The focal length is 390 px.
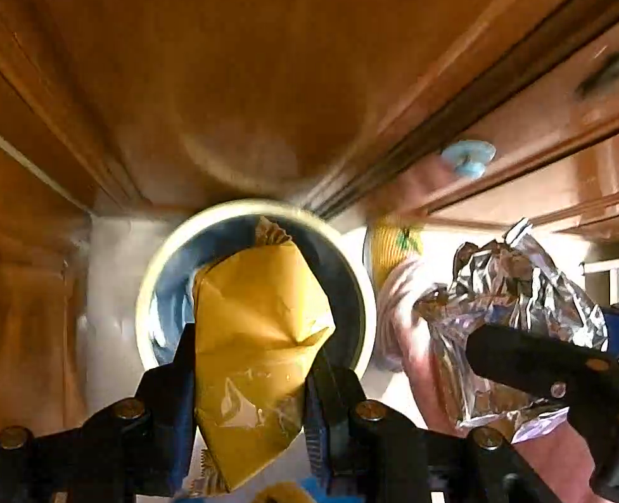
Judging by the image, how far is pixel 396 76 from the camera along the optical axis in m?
0.174

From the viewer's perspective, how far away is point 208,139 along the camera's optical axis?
9.99 inches

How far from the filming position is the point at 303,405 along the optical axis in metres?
0.098

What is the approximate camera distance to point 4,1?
94 mm

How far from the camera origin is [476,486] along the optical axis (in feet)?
0.189

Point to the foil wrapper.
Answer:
(512,317)

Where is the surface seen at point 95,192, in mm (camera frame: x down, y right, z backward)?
(-66, -237, -388)

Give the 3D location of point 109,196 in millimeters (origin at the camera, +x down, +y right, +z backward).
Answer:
(-64, -229, -408)

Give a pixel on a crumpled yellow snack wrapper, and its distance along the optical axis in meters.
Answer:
(258,348), 0.099 meters

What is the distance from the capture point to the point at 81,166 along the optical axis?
0.300 m

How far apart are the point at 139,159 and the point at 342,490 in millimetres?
292

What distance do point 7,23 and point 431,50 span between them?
0.185 meters

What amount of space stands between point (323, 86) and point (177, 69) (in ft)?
0.240

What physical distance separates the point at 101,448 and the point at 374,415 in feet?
0.185

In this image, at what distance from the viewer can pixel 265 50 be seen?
0.155 meters

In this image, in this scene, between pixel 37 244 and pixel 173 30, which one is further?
pixel 37 244

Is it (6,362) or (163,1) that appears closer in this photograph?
(163,1)

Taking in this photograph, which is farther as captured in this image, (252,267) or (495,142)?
(495,142)

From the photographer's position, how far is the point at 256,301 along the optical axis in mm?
106
